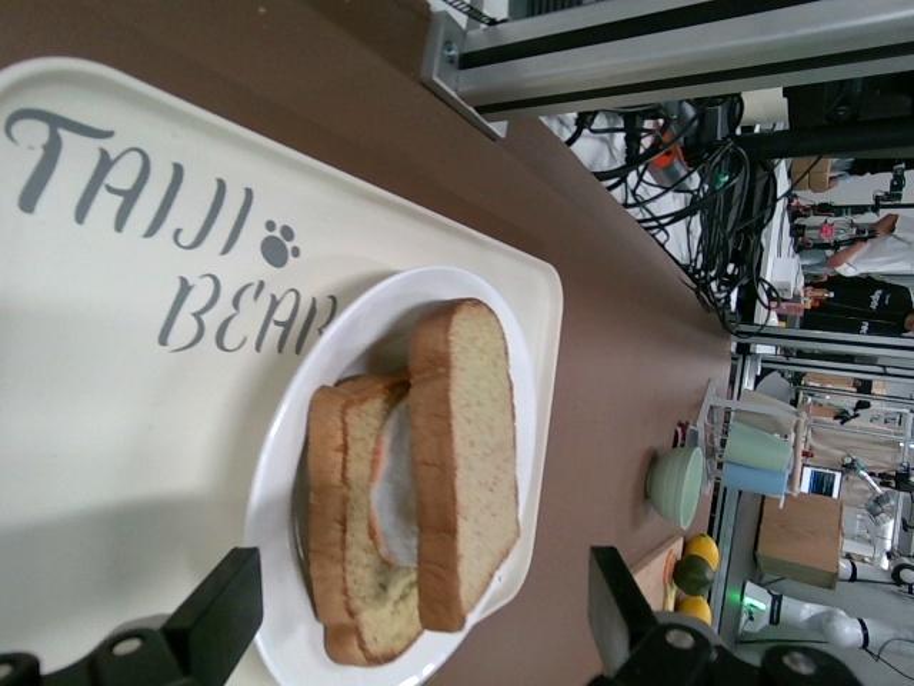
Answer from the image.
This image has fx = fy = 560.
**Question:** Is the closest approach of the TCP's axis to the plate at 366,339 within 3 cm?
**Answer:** no

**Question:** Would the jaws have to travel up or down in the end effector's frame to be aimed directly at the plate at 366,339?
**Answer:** up

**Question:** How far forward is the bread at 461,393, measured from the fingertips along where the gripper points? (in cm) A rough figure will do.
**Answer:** 9 cm

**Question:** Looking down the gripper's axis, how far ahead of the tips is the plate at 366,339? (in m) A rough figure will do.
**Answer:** 0.10 m

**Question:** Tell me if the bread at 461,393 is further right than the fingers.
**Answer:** yes

